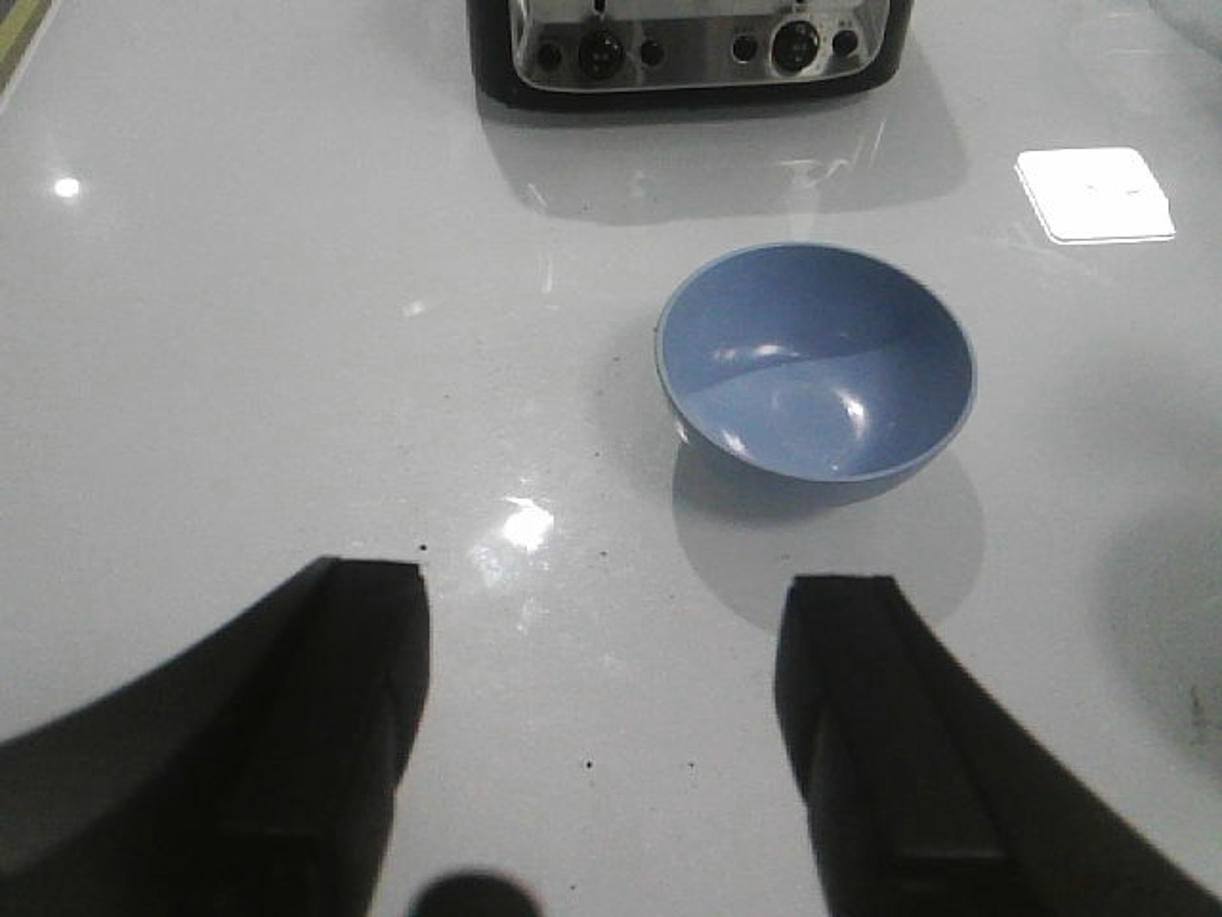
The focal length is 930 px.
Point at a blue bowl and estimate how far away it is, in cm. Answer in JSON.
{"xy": [812, 363], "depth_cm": 45.8}
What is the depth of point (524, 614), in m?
0.38
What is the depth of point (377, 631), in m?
0.10
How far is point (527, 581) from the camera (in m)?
0.39
